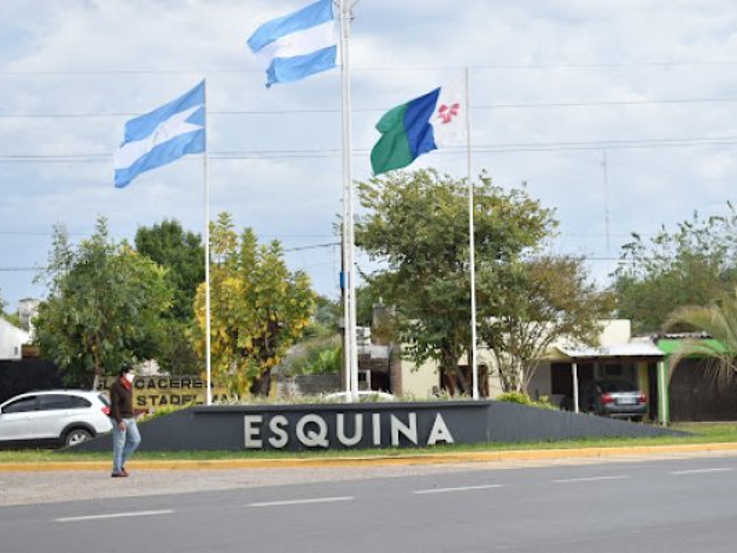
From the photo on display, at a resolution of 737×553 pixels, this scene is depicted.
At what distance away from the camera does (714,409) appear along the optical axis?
42021mm

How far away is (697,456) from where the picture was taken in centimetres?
2164

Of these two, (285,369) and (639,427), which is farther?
(285,369)

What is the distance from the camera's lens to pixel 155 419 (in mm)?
22817

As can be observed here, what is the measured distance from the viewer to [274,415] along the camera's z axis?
2269cm

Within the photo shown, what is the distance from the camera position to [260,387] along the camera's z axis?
36249 mm

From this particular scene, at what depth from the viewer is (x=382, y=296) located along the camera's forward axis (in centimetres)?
3690

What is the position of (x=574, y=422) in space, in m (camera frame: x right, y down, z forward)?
(4.12, 2.92, 23.86)

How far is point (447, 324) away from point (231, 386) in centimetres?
656

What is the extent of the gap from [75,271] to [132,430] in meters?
17.1

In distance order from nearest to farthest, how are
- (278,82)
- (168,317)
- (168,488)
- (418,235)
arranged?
(168,488) → (278,82) → (418,235) → (168,317)

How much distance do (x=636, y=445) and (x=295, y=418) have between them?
21.5 ft

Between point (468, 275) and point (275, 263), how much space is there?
5.65m

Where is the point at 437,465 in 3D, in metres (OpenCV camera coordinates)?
(1.21, 3.31, 20.94)

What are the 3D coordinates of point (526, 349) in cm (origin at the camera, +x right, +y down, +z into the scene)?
(488, 225, 3693)

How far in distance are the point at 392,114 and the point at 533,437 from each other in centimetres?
698

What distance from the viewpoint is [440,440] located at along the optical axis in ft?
74.7

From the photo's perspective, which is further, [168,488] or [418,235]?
[418,235]

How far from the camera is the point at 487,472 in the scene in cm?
1894

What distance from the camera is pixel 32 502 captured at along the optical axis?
51.4 feet

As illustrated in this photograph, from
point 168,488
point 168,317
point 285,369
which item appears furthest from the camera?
point 168,317

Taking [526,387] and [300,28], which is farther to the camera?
[526,387]

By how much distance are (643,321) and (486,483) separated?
45.8m
